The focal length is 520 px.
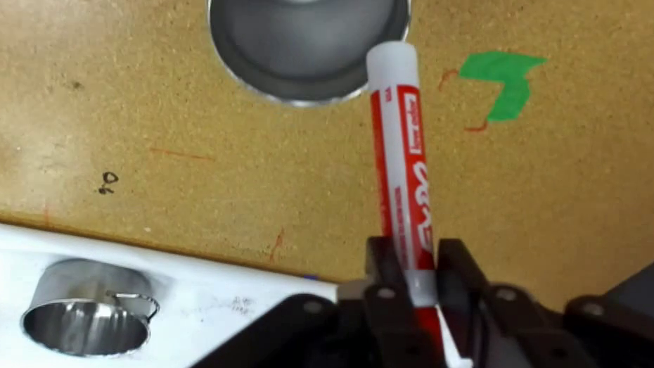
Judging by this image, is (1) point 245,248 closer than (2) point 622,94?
No

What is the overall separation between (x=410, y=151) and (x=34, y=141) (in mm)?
341

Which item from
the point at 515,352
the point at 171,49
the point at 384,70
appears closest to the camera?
the point at 515,352

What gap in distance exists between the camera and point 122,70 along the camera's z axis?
360mm

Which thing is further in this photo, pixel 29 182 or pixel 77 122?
pixel 29 182

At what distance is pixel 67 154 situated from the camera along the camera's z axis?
41.1 centimetres

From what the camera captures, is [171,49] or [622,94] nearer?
[171,49]

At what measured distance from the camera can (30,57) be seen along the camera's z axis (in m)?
0.35

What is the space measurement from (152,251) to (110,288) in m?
0.05

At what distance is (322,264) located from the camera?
54.6cm

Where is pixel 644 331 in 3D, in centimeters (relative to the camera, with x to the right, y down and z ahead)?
(6.8, 3.2, 11.0)

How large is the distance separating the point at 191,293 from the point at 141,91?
10.25 inches

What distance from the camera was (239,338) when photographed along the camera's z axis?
10.6cm

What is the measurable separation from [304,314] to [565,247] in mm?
512

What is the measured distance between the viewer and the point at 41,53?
0.35 metres

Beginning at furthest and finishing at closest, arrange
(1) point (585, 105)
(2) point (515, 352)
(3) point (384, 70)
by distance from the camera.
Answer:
(1) point (585, 105) > (3) point (384, 70) > (2) point (515, 352)

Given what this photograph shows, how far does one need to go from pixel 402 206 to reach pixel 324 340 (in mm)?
68

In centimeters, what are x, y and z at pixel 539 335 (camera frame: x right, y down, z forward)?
(4.2, 3.0, 10.1)

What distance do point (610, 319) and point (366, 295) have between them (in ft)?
0.18

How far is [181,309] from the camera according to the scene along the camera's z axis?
1.901 feet

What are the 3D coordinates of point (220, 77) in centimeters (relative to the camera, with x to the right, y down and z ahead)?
(-7.6, -7.5, 37.0)

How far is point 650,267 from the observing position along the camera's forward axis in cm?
58.8

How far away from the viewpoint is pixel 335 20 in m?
0.33
